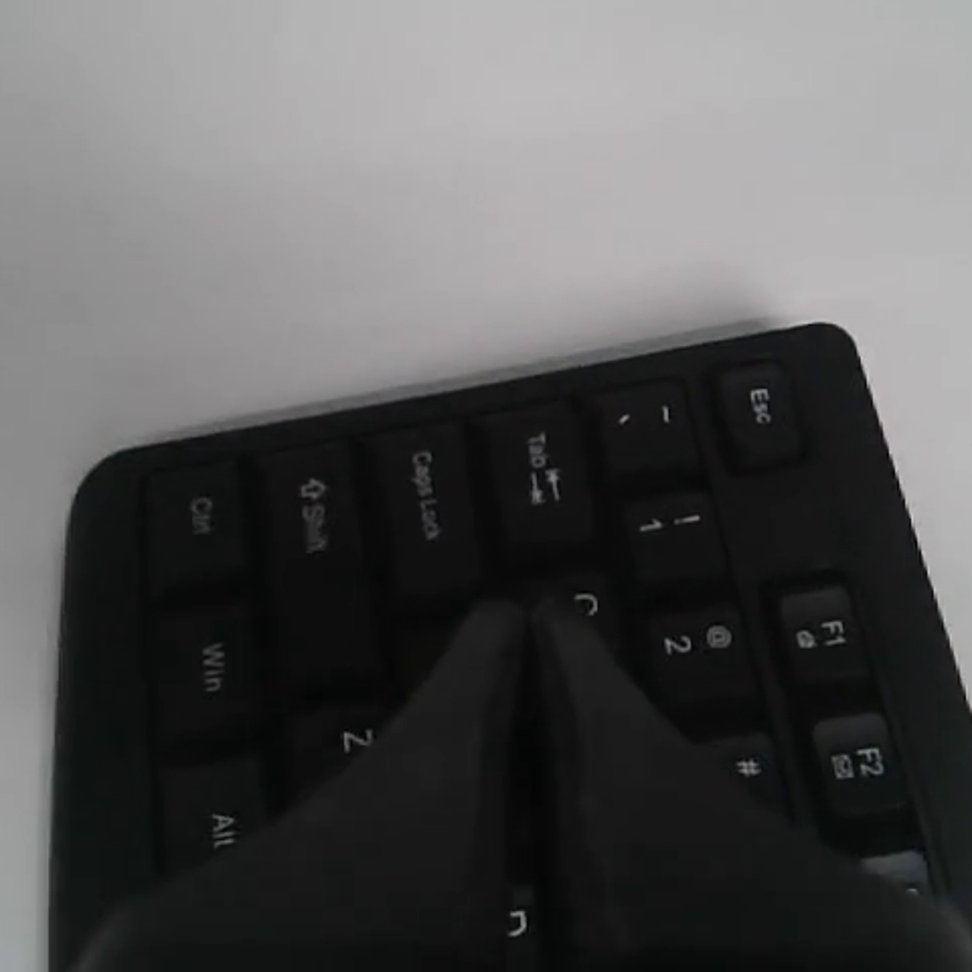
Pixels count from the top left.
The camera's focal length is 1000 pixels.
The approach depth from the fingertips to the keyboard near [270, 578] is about 45 millimeters.
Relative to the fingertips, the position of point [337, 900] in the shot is lower.
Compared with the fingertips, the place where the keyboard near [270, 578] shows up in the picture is higher.
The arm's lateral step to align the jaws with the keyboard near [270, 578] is 41 millimeters to the left.
